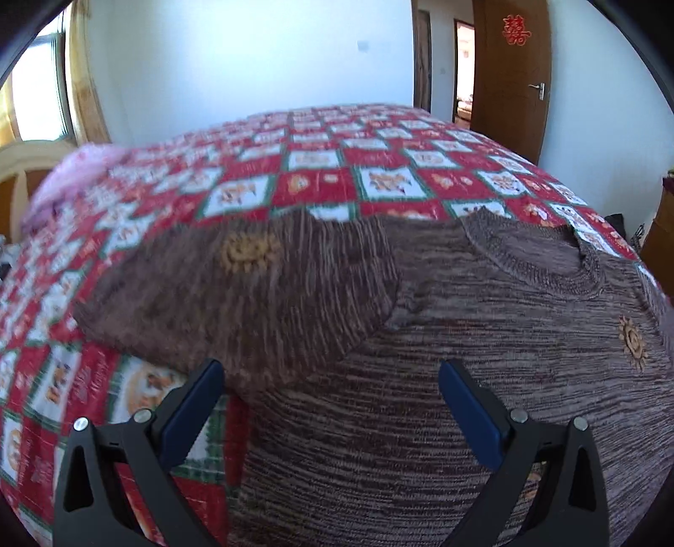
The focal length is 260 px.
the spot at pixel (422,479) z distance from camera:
3.1 inches.
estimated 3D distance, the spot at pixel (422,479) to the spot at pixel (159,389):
5.4 inches.
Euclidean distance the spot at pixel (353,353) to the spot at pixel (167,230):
8.7 inches.
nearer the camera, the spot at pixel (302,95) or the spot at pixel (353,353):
The spot at pixel (353,353).
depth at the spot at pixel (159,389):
4.4 inches.
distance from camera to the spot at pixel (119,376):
4.5 inches.
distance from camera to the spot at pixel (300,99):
62.9 inches.
